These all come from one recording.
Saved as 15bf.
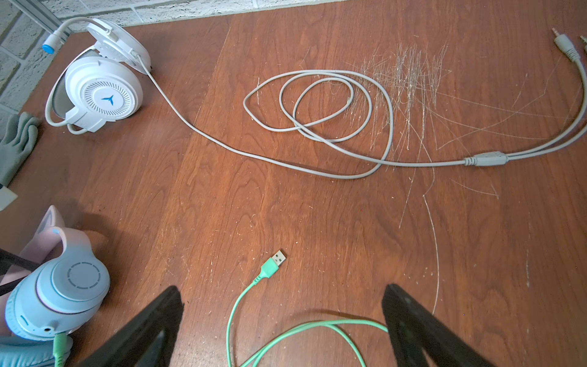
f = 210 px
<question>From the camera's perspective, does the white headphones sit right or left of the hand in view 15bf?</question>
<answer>Left.</answer>
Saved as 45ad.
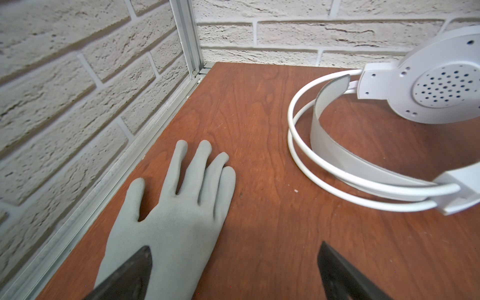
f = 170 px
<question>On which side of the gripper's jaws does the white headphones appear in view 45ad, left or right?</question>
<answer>Right.</answer>
